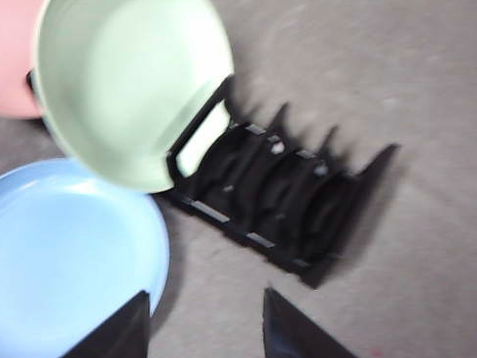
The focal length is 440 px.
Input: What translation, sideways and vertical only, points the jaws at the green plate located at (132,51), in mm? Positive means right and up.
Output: (-66, 52)
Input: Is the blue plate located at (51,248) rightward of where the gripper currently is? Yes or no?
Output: no
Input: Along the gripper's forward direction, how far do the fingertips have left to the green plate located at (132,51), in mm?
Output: 323
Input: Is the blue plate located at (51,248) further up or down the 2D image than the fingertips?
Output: up
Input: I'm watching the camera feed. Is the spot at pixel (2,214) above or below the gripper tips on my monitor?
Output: above
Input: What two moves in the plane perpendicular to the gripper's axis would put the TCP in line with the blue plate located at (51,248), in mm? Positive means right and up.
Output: (-139, -113)
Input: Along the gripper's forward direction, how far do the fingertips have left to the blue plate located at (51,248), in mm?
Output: 250
